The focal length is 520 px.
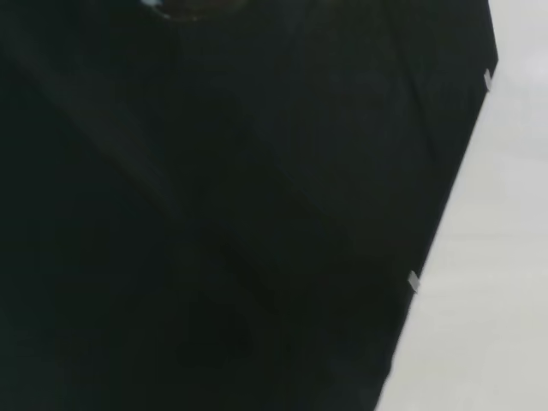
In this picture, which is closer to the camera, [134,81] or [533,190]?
[134,81]

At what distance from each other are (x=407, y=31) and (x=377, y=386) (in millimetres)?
492

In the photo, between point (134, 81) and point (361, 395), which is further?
point (361, 395)

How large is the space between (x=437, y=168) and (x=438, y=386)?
341mm

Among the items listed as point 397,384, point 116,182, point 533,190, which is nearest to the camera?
point 116,182

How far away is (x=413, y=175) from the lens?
77.1cm

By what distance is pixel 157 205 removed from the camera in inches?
16.17

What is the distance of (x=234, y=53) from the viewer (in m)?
0.460

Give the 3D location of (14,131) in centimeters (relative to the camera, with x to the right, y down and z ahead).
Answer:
(-15.8, -4.5, 31.9)

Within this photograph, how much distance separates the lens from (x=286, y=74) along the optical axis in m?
0.522

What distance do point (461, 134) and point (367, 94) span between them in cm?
34.0

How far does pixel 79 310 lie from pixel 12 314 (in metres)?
0.046

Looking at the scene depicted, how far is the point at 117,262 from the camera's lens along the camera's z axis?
1.270 ft

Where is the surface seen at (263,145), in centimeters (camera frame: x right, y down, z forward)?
(-1.3, -5.9, 50.4)

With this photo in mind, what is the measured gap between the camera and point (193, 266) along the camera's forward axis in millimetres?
448

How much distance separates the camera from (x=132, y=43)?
377mm

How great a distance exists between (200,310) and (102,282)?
0.106 m

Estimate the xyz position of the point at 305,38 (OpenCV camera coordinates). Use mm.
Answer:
(30, -173, 539)

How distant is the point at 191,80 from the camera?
16.73 inches

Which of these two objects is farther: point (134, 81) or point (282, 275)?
point (282, 275)

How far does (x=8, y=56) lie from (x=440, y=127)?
678 mm

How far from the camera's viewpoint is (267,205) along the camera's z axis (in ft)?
1.700

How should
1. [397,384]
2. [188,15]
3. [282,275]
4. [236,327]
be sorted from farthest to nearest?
[397,384]
[282,275]
[236,327]
[188,15]
